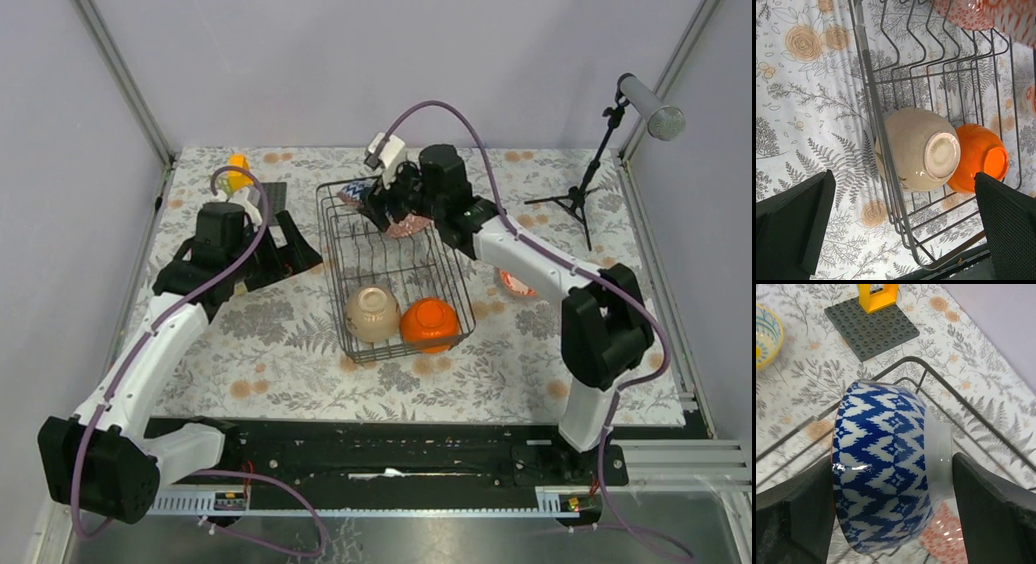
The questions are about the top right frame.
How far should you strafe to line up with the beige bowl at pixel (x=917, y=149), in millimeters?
right 15 mm

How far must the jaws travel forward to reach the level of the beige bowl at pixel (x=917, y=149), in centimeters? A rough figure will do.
10 cm

